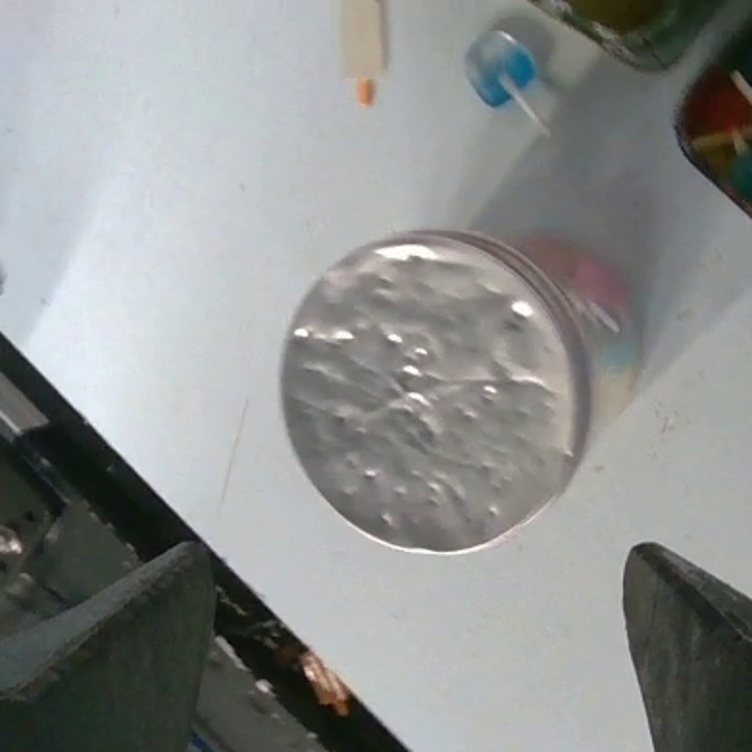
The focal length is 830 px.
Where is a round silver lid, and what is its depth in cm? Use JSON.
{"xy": [431, 379], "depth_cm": 21.2}
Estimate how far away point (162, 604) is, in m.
0.125
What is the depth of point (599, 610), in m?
0.322
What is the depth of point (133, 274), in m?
0.362
